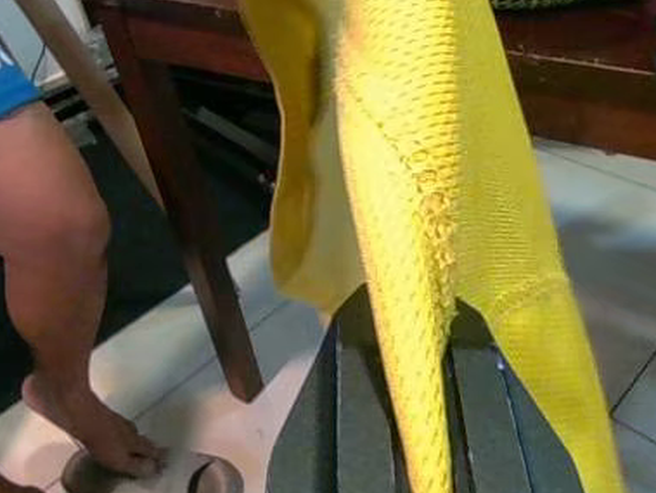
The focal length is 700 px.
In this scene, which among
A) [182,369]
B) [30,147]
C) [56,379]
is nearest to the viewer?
[30,147]

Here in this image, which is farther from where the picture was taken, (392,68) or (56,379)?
(56,379)

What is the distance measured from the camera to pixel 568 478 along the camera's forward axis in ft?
0.232

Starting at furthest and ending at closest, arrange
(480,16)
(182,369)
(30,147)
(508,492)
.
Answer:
(182,369) → (30,147) → (480,16) → (508,492)

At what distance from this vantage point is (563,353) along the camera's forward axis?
0.128 meters

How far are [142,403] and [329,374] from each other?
43.08 inches

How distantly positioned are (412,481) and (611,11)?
50.2 cm

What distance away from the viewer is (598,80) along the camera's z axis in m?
0.448

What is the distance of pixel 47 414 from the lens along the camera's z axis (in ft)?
3.095

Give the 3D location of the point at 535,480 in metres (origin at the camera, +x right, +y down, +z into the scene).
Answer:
(0.021, 0.023, 0.069)

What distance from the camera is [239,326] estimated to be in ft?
3.263

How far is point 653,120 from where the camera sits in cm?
44.6

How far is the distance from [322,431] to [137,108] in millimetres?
761

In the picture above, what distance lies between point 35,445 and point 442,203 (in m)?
1.166

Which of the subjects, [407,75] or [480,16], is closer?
[407,75]

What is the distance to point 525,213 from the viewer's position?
13.0 centimetres

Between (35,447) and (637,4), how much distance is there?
40.67 inches

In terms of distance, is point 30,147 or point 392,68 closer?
point 392,68

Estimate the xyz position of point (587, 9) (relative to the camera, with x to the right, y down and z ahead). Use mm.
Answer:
(191, -175, 498)

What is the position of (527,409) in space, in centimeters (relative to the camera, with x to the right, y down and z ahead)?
(2.2, 1.7, 7.6)

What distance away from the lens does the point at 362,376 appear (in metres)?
0.077

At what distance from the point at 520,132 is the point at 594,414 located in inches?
2.20

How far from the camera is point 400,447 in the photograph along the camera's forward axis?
0.241 ft
